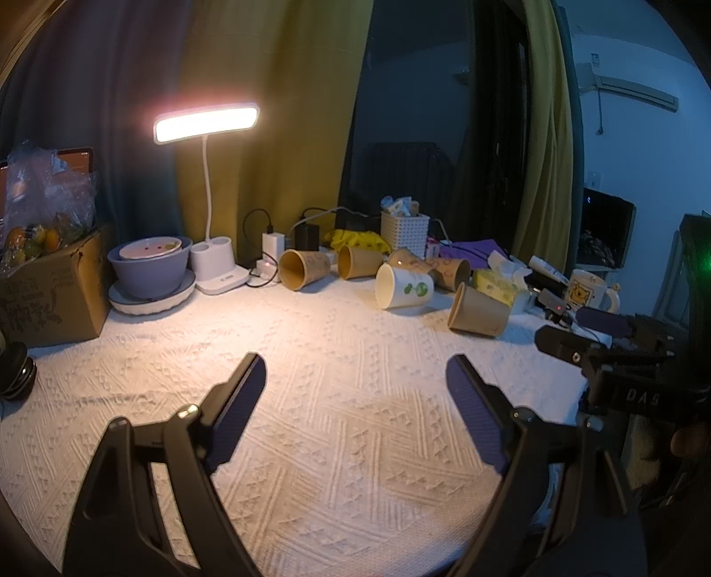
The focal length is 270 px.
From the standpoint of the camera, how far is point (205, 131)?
28.4cm

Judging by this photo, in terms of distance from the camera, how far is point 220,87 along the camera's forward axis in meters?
0.326

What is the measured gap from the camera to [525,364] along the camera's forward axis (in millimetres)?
316

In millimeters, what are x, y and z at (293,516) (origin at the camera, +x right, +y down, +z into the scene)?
(-43, 159, 137)

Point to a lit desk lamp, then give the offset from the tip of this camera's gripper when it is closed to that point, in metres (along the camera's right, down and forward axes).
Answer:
(207, 122), offset (-0.196, -0.257, 0.141)

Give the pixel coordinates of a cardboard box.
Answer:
(53, 289)

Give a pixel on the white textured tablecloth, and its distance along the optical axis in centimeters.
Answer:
(338,400), 25.6 centimeters

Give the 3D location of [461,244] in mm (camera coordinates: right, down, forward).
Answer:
(299, -128, 716)

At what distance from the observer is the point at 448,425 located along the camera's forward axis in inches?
9.08

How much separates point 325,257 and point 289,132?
0.269m

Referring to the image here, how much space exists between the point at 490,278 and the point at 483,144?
3.022ft

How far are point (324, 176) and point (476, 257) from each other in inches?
16.55

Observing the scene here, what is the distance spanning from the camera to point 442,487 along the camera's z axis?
16.8 cm

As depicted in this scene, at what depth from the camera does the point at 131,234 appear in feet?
1.296

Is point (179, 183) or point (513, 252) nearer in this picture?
point (179, 183)

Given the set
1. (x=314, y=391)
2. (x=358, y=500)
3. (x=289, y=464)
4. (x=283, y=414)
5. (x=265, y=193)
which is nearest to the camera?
(x=358, y=500)

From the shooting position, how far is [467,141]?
1.056 metres

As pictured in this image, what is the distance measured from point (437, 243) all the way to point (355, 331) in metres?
0.403

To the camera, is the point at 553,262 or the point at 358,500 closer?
the point at 358,500

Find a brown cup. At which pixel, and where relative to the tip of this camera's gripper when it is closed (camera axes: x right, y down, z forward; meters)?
(478, 311), offset (0.175, -0.004, 0.228)

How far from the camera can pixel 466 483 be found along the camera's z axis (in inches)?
6.63
